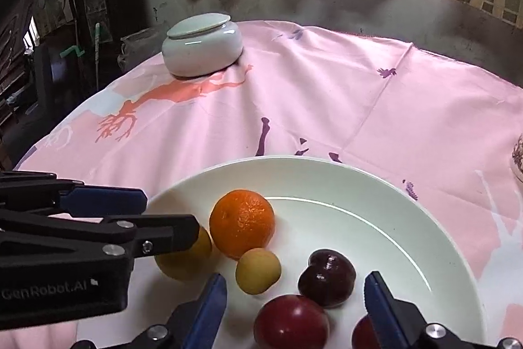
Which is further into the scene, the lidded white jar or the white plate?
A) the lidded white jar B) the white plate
A
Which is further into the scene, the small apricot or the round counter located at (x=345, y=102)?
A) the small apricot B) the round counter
B
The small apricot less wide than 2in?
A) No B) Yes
B
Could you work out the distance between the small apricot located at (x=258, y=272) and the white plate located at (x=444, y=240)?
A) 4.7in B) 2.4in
A
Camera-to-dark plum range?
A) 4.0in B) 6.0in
B
